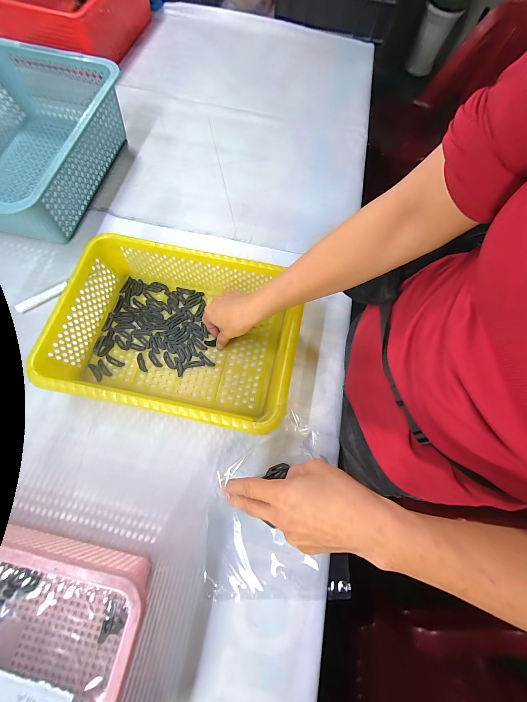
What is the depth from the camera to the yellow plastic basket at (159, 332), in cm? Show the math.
Opposite edges: (55, 306), (295, 358)
Physical span across the view ≈ 39.0 cm
Apparent span = √((295 − 55)² + (358 − 306)²) = 246 px
Focal length ≈ 270 px
Depth = focal length × physical span / apparent span = 270 × 39.0 / 246 = 42.8 cm
